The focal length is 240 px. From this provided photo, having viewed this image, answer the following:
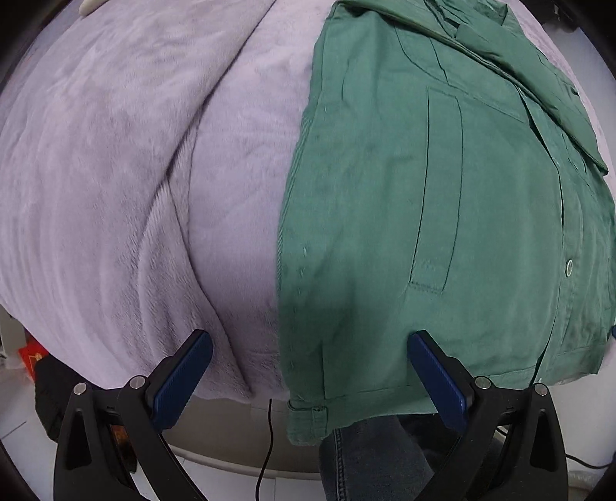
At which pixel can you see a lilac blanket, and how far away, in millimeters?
(115, 173), 89 millimeters

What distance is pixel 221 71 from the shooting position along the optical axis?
0.10 m

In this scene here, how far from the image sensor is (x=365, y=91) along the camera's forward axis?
0.09 meters

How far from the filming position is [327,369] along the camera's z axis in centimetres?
10.6

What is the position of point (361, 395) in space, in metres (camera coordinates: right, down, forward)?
(0.028, 0.072, 0.108)

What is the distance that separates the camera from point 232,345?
0.11 m

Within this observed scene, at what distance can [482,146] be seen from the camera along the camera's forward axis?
3.94 inches

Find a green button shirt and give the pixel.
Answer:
(442,215)

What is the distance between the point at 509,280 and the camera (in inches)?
4.12

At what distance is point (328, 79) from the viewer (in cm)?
9.2

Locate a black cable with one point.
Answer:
(272, 439)

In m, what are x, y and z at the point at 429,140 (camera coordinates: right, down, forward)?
(0.062, -0.062, 0.101)

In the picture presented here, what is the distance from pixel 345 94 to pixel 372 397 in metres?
0.16

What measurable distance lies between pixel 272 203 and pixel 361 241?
0.04 meters

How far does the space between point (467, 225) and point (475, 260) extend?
0.77 inches

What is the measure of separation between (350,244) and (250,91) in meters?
0.10

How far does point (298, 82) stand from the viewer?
3.98 inches
